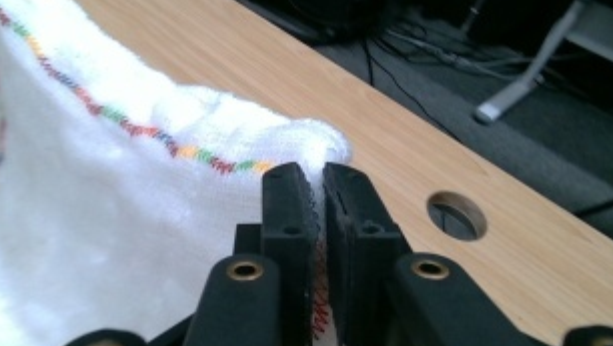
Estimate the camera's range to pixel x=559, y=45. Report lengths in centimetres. 173.7 cm
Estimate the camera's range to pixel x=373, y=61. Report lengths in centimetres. 173.5 cm
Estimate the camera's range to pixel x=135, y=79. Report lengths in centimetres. 17.7 cm
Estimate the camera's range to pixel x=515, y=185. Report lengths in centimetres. 39.3 cm
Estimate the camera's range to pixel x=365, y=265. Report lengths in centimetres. 7.7 cm
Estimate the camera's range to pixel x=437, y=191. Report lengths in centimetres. 36.7 cm
